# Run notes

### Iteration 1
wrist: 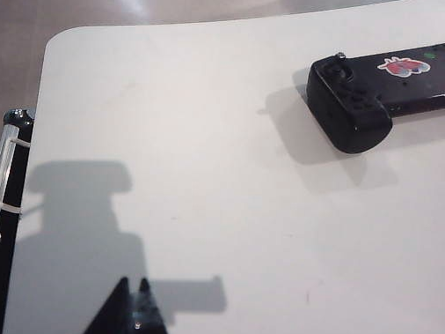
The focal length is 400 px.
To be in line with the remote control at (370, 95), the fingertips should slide 190 millimeters right.

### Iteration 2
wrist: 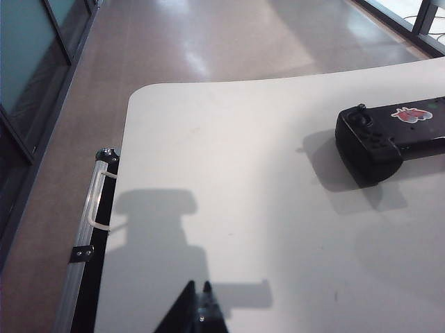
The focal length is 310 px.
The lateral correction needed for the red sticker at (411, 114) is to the right.
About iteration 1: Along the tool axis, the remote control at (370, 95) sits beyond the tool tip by 277 millimeters.
